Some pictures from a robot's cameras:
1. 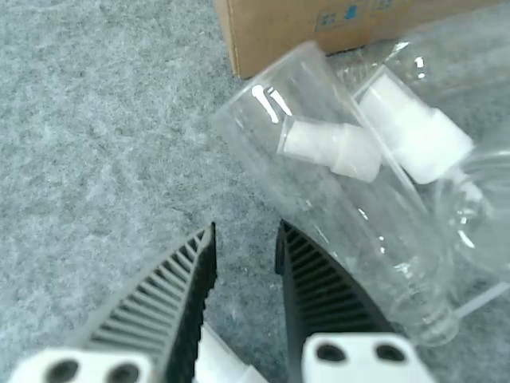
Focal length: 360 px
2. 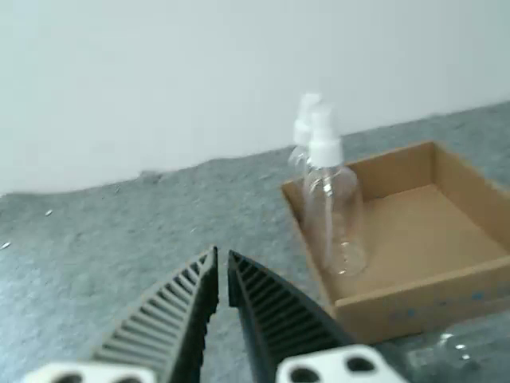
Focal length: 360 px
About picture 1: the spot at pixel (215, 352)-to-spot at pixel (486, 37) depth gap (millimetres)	30
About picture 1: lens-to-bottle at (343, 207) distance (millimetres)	148
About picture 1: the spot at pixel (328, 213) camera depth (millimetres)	148
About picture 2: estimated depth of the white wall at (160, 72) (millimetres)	447
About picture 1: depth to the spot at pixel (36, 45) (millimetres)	183
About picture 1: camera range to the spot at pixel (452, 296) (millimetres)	139
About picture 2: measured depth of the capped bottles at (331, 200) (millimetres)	265
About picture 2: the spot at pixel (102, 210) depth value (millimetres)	484
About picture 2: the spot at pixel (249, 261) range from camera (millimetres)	120
